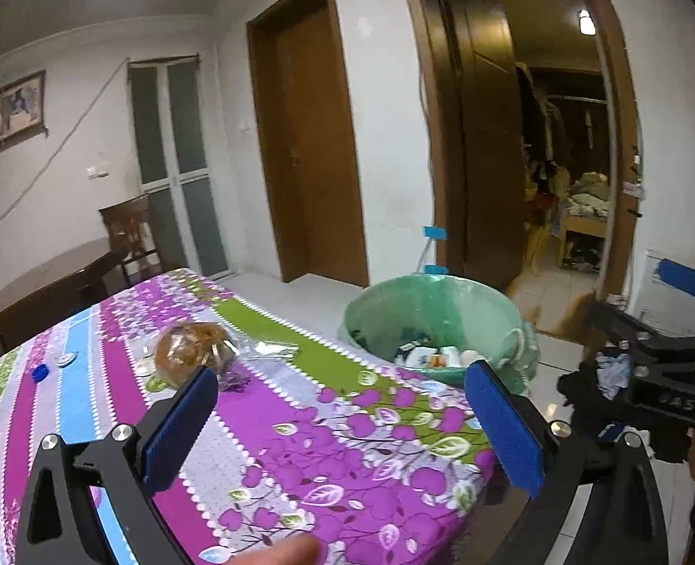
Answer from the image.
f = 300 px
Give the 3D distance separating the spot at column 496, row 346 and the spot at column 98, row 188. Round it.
2.6 m
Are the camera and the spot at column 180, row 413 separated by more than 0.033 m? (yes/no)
yes
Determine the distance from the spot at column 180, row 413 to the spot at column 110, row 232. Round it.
2.4 m
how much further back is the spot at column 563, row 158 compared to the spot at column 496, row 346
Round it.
2.8 m
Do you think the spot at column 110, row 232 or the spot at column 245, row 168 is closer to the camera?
the spot at column 110, row 232
